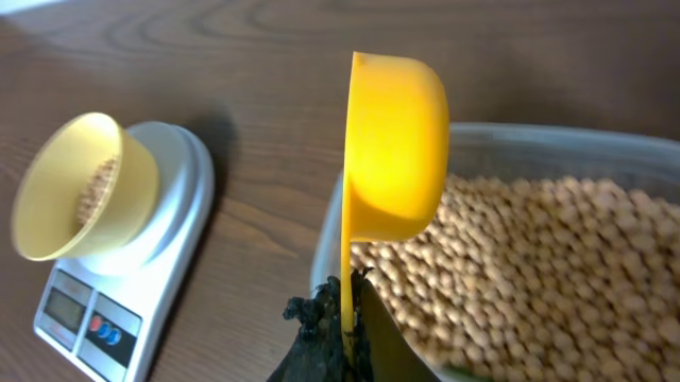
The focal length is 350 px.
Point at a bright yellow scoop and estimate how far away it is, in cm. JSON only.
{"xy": [397, 109], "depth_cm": 10.0}
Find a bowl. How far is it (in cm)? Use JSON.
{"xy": [90, 141], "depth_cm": 29.7}
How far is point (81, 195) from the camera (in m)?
0.31
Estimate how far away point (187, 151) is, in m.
0.29
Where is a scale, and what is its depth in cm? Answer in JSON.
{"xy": [109, 292], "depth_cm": 28.8}
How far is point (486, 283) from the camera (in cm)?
15.9
